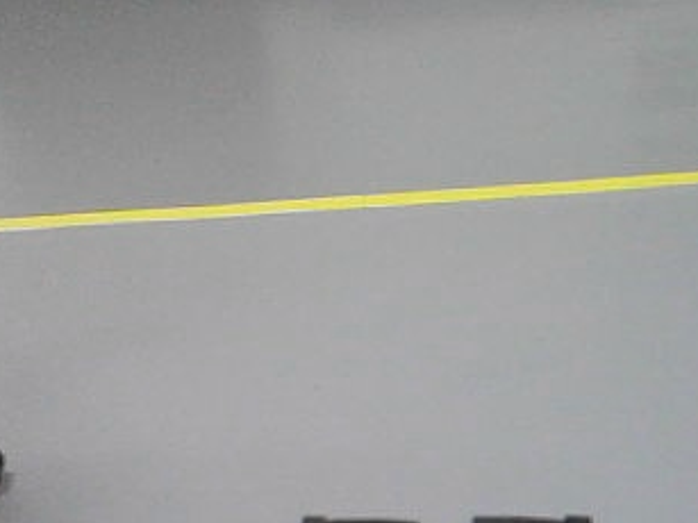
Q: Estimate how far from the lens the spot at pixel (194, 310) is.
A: 1.88m.
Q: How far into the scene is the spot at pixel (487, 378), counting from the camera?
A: 1.63m.
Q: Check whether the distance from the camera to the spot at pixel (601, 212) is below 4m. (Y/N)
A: Y.
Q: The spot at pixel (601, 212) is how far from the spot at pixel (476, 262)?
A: 0.29m.
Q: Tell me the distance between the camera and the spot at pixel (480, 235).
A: 2.02m.
